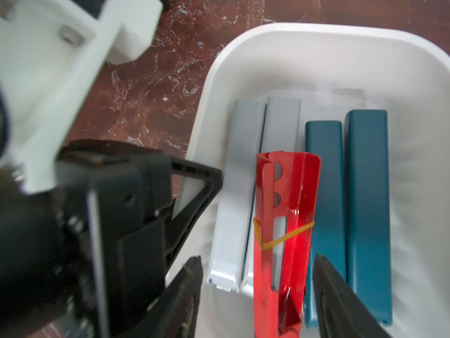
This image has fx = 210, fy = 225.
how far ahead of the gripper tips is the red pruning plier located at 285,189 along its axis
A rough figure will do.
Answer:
about 6 centimetres
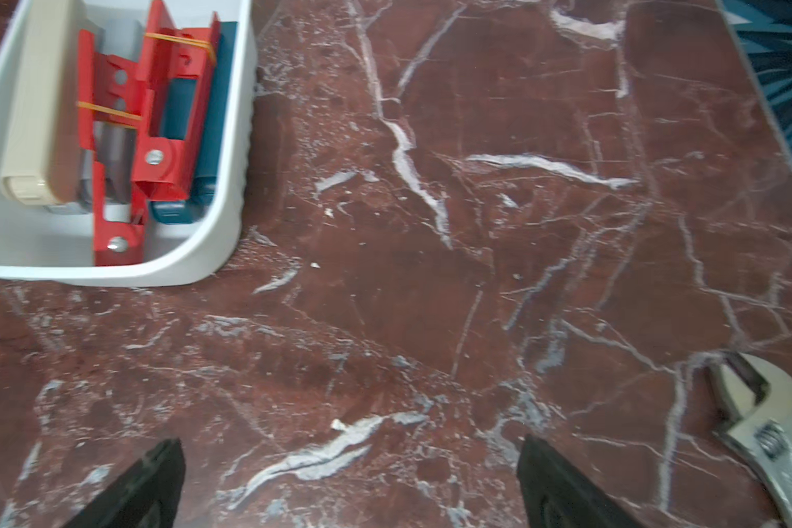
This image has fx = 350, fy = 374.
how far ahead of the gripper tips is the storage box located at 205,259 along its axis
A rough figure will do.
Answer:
about 13 centimetres
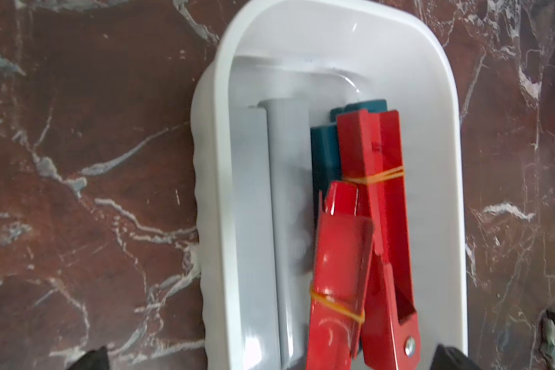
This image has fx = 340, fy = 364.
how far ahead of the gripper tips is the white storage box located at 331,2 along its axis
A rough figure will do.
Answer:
about 11 centimetres
